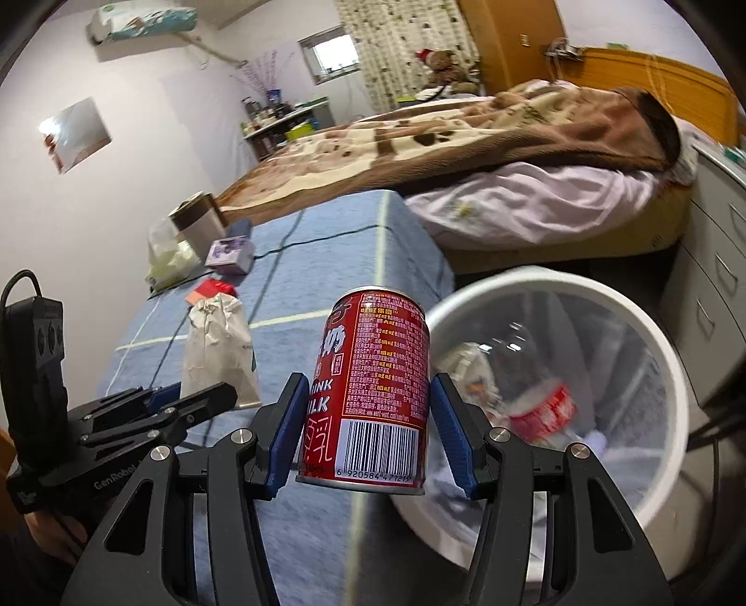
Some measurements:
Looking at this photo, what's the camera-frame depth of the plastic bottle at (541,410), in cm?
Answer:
Around 18.9 cm.
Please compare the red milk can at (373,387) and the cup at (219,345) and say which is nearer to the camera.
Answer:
The red milk can is closest.
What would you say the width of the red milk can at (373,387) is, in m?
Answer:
My estimate is 0.045 m.
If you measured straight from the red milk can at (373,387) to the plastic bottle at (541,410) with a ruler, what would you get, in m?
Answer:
Around 0.175 m.
